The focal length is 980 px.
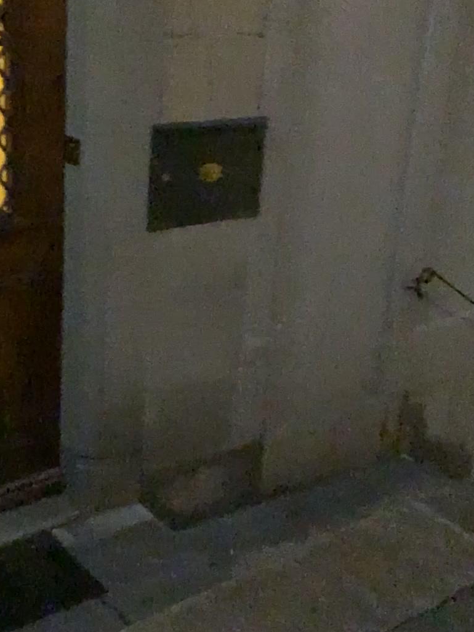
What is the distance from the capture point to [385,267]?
13.5 ft

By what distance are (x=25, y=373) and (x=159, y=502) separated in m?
0.72

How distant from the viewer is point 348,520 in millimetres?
2704

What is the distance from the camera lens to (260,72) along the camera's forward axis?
10.8 feet

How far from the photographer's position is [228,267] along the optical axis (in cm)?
348

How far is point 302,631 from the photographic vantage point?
2.16 m

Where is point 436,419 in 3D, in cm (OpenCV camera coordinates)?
(93, 48, 472)

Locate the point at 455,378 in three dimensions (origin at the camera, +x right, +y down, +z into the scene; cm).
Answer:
(100, 28, 465)

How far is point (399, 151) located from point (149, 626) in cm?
239

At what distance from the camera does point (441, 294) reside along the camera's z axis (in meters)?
4.43

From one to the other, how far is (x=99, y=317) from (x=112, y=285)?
0.38 ft

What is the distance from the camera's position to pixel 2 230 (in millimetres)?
3021

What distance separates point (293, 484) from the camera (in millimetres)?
4046

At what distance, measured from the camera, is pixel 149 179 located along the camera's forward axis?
312 centimetres

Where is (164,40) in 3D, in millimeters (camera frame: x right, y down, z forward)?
(-223, -848, 2976)
